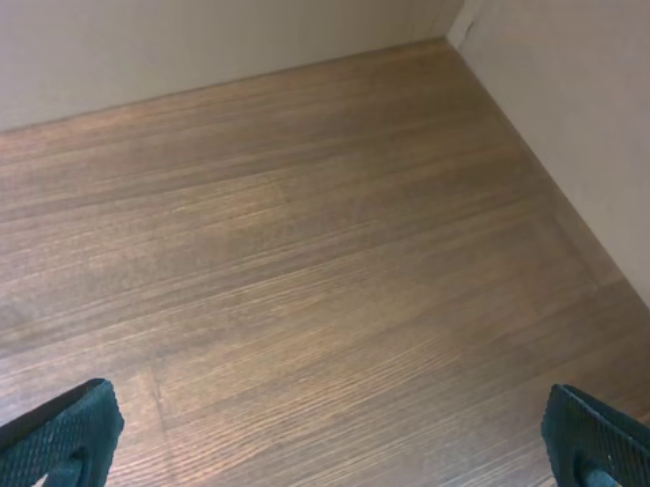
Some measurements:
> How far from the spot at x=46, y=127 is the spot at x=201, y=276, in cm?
23.8 centimetres
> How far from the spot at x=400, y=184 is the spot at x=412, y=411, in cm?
23.9 centimetres
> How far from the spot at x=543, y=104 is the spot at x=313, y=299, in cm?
35.8 centimetres
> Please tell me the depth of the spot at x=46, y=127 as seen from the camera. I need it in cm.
46.0 centimetres
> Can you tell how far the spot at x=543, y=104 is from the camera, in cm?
51.1 centimetres
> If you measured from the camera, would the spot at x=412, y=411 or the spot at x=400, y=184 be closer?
The spot at x=412, y=411
